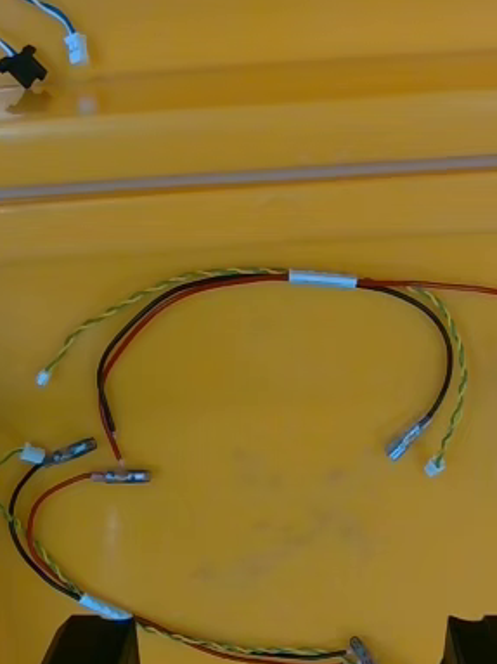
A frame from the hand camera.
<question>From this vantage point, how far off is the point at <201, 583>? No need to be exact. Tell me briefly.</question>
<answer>30 cm.</answer>
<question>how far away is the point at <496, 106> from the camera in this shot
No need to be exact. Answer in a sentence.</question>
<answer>It's roughly 15 cm from the lens.</answer>
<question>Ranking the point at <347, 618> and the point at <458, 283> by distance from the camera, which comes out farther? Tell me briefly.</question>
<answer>The point at <347, 618>.</answer>
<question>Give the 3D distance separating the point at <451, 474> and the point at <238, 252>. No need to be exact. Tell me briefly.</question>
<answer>roughly 12 cm</answer>
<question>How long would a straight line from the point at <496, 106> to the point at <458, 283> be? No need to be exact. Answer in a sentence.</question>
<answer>I get 9 cm.</answer>
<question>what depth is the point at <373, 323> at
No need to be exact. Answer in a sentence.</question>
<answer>I'd say 24 cm.</answer>
